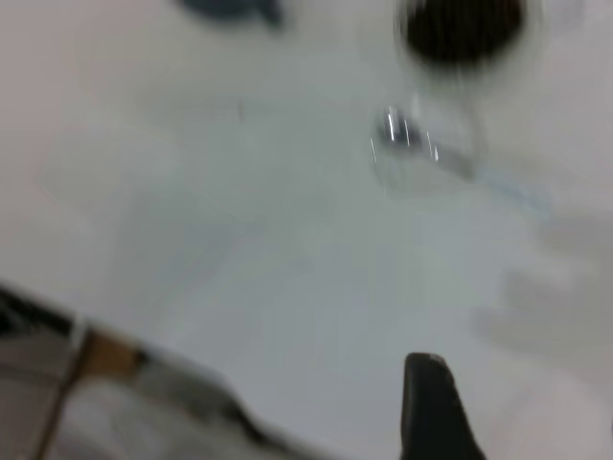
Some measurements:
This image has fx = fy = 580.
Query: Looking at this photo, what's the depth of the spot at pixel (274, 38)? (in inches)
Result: About 20.0 inches.
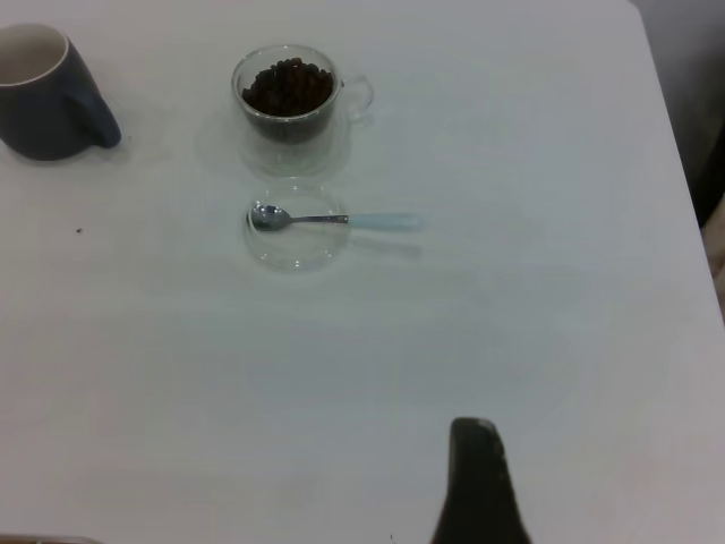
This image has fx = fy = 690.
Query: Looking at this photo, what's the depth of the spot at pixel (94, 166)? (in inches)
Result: About 24.0 inches.
